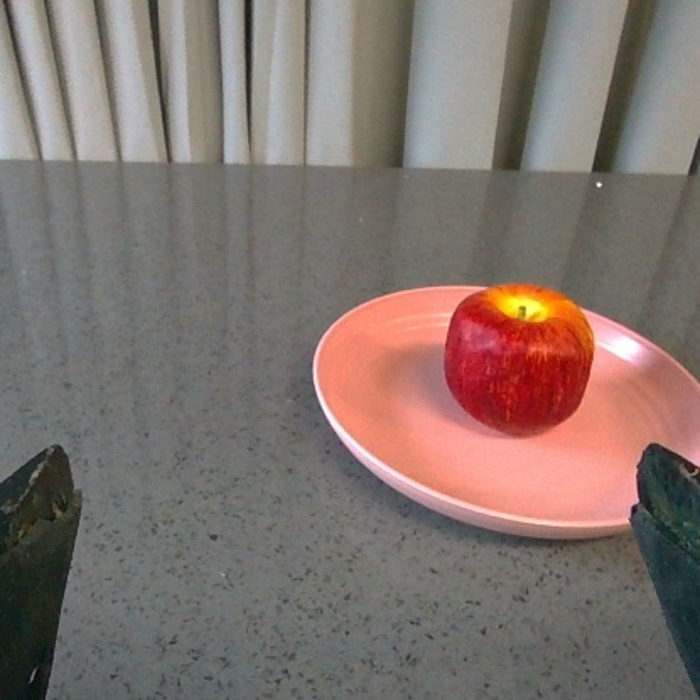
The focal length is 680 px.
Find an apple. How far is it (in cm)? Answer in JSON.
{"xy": [520, 358], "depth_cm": 30.2}
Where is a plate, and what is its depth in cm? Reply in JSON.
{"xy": [419, 422], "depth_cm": 34.9}
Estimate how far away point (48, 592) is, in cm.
8.9
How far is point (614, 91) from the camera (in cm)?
70.7
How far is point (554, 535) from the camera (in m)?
0.268
